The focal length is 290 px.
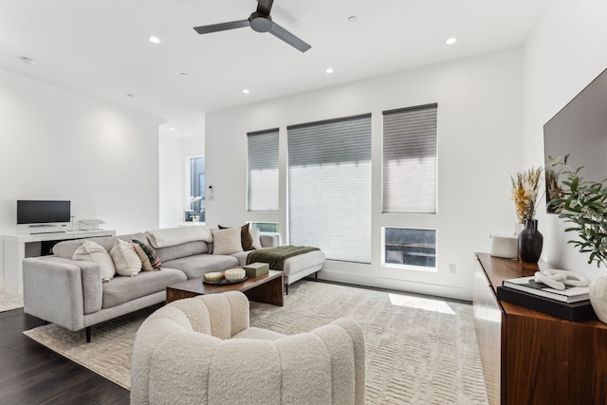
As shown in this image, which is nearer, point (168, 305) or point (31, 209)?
point (168, 305)

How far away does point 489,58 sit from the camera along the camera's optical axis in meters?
3.47

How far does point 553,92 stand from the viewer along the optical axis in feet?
7.39

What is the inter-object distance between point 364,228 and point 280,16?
2895 millimetres

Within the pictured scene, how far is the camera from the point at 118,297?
2.55m

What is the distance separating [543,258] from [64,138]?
657cm

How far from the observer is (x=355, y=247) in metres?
4.35

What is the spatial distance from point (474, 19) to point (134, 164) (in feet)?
19.5

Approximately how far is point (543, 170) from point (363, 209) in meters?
2.22

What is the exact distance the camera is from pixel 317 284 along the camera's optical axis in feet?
13.8

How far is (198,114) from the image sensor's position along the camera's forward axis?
5.94 meters

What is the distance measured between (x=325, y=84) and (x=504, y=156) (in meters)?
2.63

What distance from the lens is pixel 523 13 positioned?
2.78 m

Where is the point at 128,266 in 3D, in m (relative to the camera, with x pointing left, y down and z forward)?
(1.74, 0.64, 2.84)

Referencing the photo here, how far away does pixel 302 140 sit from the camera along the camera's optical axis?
15.6 ft

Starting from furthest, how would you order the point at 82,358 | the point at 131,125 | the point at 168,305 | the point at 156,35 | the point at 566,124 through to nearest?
the point at 131,125 → the point at 156,35 → the point at 82,358 → the point at 566,124 → the point at 168,305

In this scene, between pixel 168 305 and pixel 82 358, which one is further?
pixel 82 358

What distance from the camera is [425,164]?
384 cm

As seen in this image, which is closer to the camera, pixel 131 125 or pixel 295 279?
pixel 295 279

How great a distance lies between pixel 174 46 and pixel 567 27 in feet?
12.2

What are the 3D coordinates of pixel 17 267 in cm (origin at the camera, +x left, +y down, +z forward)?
(380, 87, 379)

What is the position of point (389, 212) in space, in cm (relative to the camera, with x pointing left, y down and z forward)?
(-123, 15, 407)

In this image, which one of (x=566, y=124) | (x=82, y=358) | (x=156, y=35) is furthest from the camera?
(x=156, y=35)
